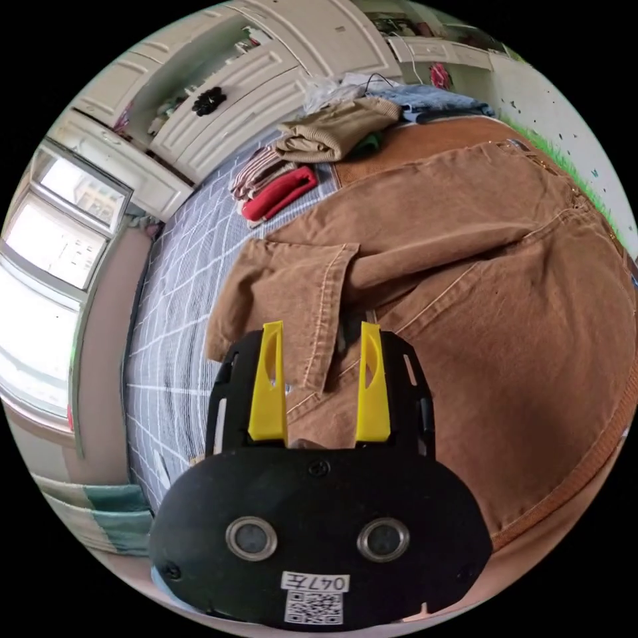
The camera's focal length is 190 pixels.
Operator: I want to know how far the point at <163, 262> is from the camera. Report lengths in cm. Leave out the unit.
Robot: 188.3
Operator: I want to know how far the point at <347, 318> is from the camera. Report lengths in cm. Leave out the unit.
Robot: 56.2
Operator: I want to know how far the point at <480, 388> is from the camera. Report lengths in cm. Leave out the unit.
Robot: 33.7
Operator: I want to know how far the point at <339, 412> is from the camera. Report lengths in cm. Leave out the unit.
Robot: 47.8
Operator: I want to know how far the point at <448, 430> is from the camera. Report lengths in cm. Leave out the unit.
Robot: 34.3
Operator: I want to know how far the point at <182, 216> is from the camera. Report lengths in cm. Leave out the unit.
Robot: 203.2
